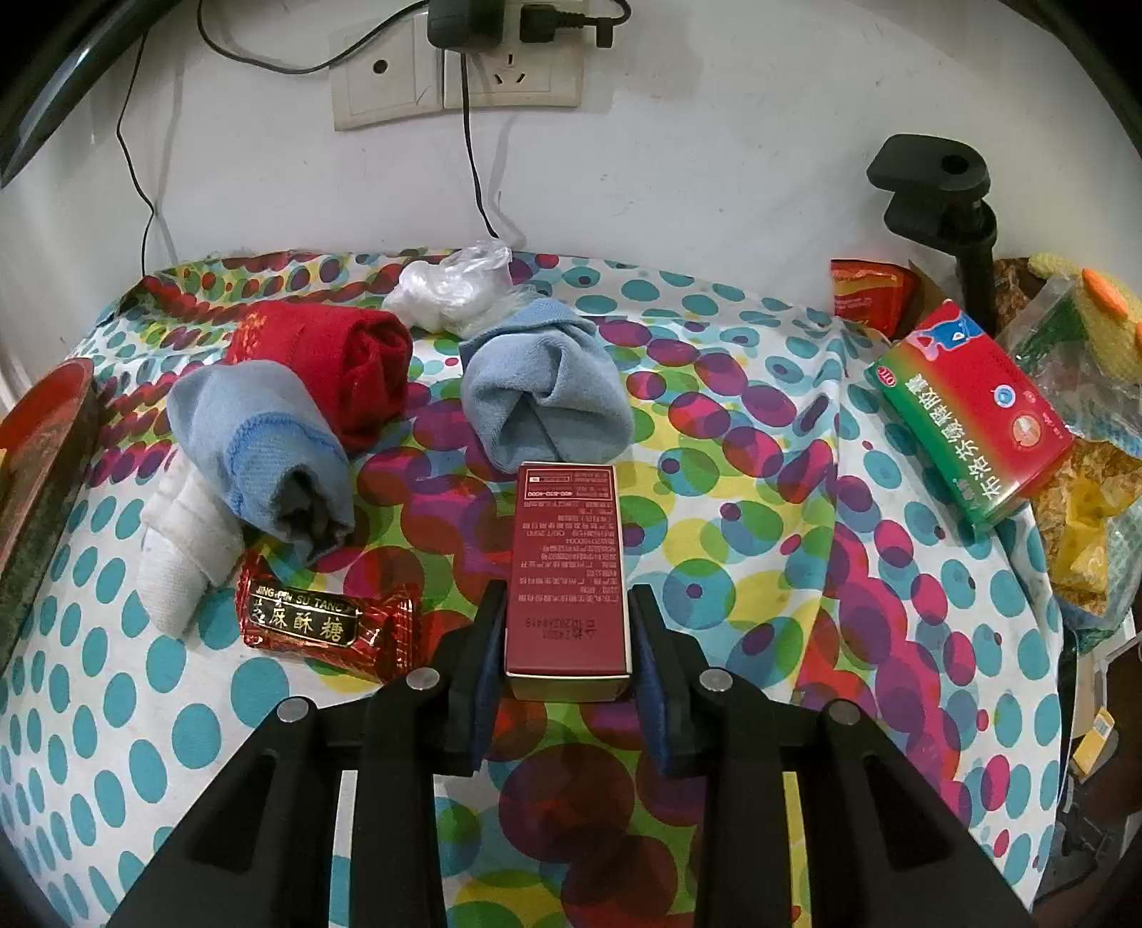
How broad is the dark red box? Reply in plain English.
3 centimeters
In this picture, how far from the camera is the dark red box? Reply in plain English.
Its depth is about 11 centimeters.
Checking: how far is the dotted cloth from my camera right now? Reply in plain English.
The dotted cloth sits about 14 centimeters away.
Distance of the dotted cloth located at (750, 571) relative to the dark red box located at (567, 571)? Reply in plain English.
My estimate is 7 centimeters.
